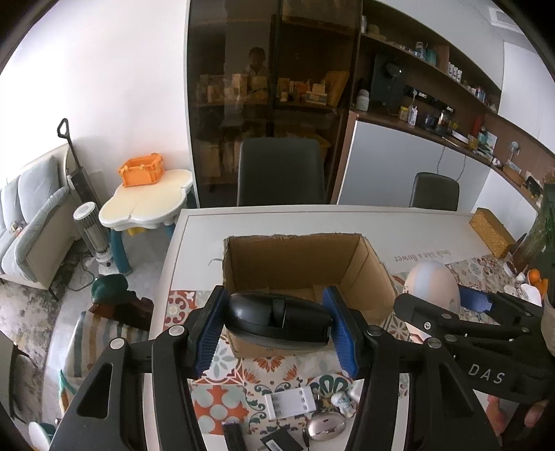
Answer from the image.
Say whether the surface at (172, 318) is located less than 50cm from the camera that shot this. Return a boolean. true
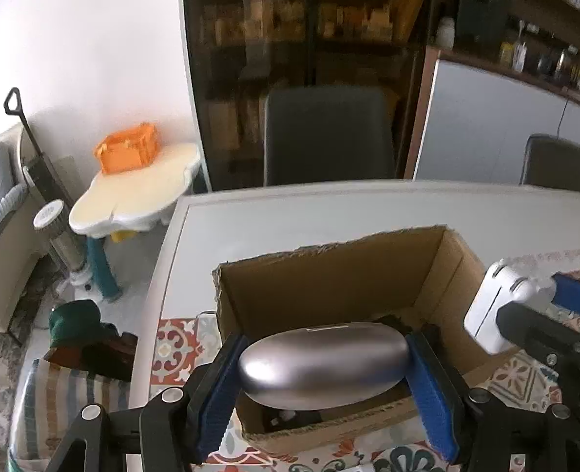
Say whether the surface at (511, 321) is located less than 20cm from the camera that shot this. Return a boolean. true
